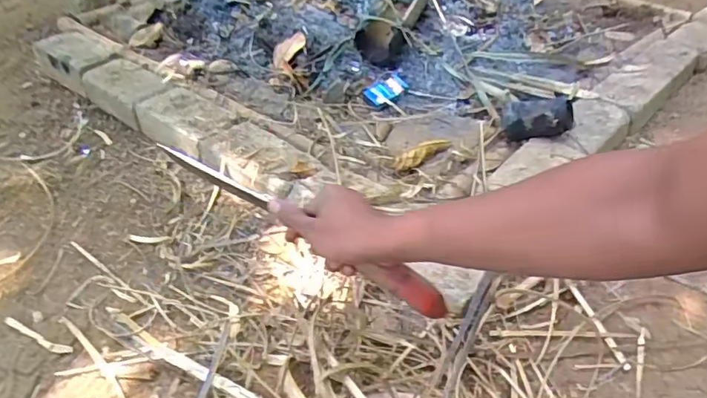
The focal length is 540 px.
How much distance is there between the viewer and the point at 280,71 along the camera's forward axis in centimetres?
134.7

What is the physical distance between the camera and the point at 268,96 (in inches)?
45.10

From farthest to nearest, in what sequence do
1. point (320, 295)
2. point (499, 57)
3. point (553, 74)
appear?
point (499, 57), point (553, 74), point (320, 295)

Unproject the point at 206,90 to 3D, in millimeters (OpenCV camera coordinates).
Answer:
(-315, -232, 1176)

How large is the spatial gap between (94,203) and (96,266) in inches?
6.62

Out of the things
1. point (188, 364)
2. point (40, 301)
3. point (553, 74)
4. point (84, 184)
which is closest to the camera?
point (188, 364)

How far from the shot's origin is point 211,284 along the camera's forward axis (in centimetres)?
78.2

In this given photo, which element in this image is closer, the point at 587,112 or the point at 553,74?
the point at 587,112

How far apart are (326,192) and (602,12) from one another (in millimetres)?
1383

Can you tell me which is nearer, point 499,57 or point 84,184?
point 84,184

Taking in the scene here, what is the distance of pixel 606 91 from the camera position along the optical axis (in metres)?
1.100

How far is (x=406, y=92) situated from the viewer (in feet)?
4.264

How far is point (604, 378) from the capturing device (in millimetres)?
633

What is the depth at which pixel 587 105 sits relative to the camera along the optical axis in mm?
1041

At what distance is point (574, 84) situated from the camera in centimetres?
115.1

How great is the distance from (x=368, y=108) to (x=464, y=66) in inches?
11.57

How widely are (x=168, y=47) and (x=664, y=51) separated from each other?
123.5cm

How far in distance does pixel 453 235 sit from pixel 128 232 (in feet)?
2.067

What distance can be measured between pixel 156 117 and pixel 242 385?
615mm

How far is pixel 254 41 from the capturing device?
1.516 metres

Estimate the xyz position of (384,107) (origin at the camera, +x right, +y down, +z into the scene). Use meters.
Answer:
(0.072, -0.212, 1.258)

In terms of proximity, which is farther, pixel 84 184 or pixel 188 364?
pixel 84 184

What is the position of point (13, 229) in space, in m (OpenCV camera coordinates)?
(-0.566, 0.050, 0.919)
